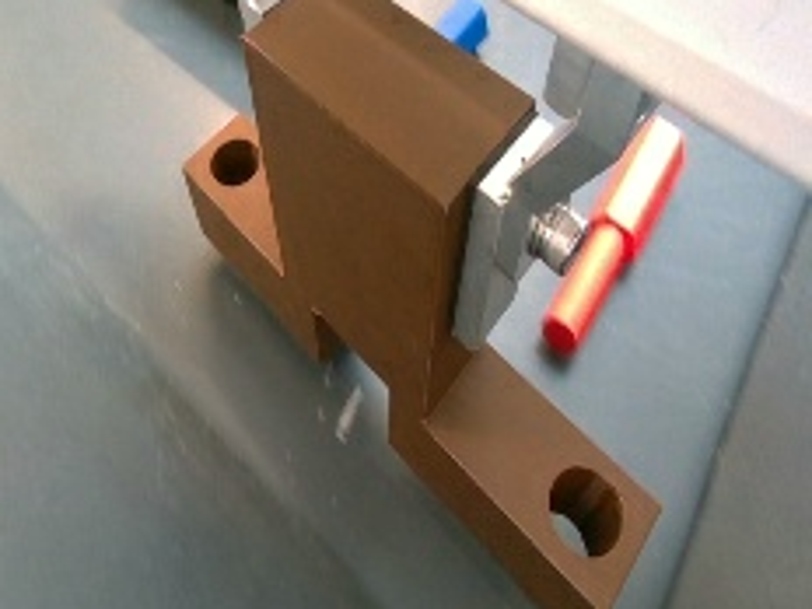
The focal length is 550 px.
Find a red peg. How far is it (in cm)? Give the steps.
Position in the image: (638, 187)
Endpoints: (557, 351), (671, 122)
Apparent size = √((671 - 557)² + (351 - 122)²) = 256 px
Real size ≈ 10.1 cm
Distance = focal length × real size / apparent size = 550 × 10.1 / 256 = 21.7 cm
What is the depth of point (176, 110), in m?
0.275
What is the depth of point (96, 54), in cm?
29.1
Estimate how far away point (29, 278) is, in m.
0.207
